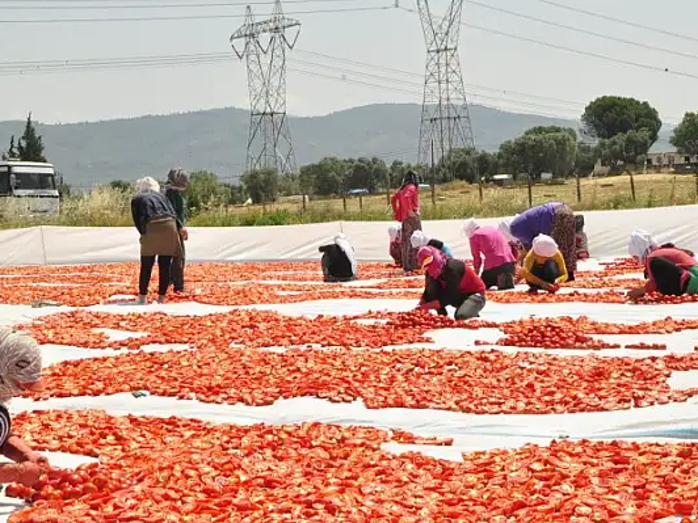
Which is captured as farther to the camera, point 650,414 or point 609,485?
point 650,414

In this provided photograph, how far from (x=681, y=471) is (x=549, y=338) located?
4.53 metres

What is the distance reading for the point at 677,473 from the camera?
16.2ft

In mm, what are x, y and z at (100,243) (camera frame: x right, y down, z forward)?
(-6375, -471, 27496)

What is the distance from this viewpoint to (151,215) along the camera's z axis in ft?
47.3

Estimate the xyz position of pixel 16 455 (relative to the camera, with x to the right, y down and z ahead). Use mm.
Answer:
(-1555, 908, 5007)

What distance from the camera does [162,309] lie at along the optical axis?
13.7m

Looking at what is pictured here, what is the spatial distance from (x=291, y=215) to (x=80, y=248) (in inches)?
289

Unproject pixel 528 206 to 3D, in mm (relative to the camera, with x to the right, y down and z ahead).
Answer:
(5288, -1627, 31869)

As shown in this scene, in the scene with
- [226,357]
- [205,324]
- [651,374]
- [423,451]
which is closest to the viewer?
[423,451]

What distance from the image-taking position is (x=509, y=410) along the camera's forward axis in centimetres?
672

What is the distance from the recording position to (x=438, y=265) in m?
11.6

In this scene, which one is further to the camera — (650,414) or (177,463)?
(650,414)

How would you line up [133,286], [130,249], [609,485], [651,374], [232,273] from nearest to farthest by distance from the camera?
[609,485], [651,374], [133,286], [232,273], [130,249]

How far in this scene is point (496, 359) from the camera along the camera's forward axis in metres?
8.60

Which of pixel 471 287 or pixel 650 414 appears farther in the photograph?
pixel 471 287

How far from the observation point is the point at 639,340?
31.6 ft

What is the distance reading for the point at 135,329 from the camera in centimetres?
1157

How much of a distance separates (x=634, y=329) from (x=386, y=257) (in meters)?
13.9

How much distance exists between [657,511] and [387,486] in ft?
3.98

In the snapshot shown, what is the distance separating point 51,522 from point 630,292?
9251mm

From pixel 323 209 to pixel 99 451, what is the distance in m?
29.6

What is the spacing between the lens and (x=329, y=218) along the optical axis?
106ft
